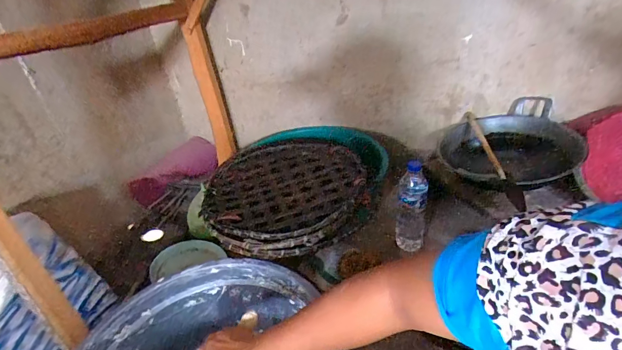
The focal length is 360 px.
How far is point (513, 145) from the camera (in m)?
0.838
